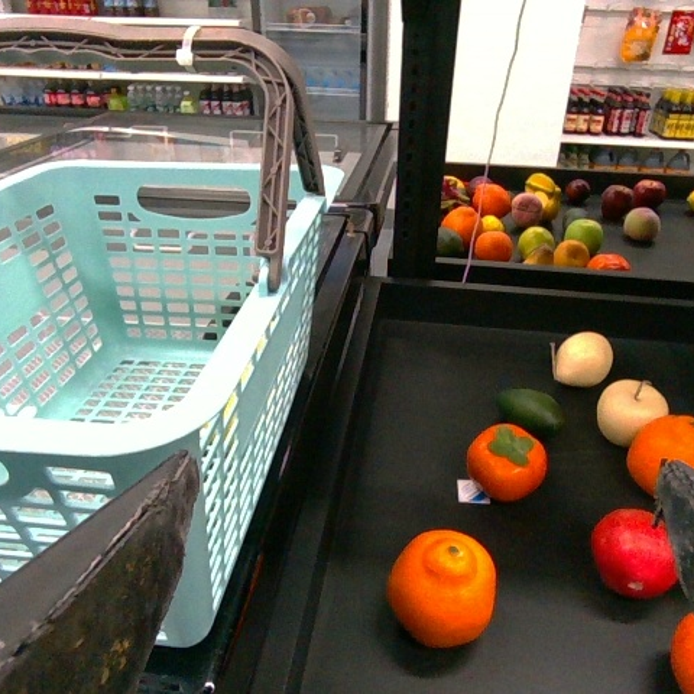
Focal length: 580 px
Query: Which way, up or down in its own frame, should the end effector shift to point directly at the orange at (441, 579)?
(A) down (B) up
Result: A
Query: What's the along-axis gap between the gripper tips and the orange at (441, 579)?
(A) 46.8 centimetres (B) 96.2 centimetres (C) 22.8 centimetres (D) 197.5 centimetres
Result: C
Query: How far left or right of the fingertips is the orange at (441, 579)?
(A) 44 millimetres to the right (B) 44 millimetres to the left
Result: A
